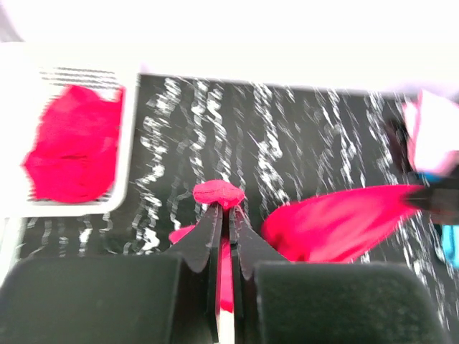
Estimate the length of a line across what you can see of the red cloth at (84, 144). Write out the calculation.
True size ≈ 16.0 cm
Opposite edges: (36, 139), (116, 148)
Apparent size = √((116 - 36)² + (148 - 139)²) = 81 px
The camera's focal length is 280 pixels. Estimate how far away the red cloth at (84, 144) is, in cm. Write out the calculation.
Distance = focal length · true size / apparent size = 280 · 16.0 / 81 = 55.3 cm
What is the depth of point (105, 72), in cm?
61.1
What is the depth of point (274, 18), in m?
0.569
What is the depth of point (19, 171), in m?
0.550
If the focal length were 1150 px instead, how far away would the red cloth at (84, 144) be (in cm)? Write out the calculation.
Distance = focal length · true size / apparent size = 1150 · 16.0 / 81 = 227.2 cm
